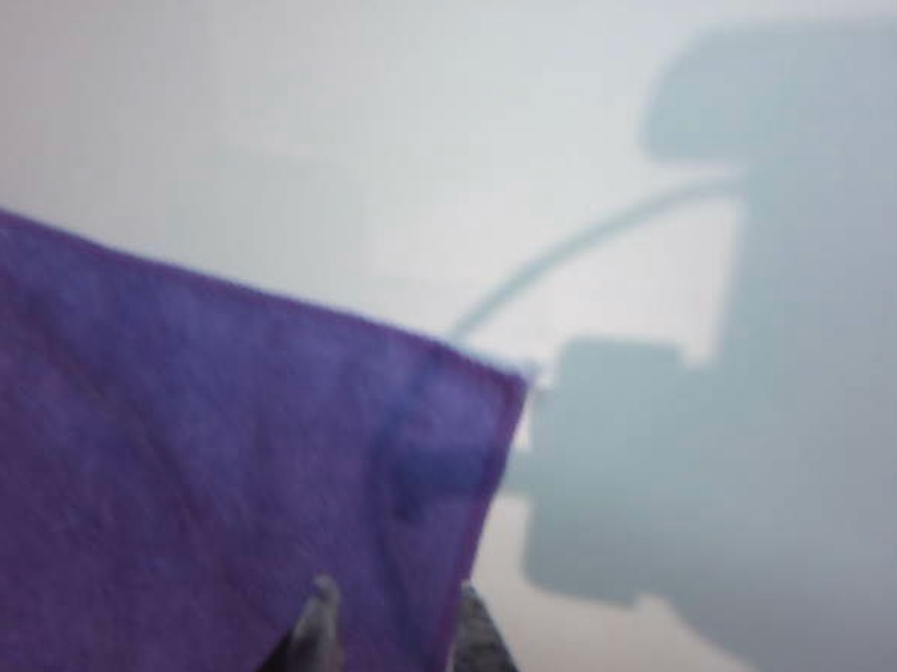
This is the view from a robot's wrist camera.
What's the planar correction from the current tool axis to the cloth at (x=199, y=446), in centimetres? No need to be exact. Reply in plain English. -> The alignment correction needed for the cloth at (x=199, y=446) in gripper coordinates is 7 cm to the left and 5 cm down.
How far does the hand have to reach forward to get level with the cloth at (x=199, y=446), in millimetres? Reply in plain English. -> Along the gripper's pointing direction, the cloth at (x=199, y=446) lies ahead of the fingertips by 83 mm.
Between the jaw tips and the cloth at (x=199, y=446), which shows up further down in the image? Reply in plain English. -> In the image, the jaw tips appear further down.
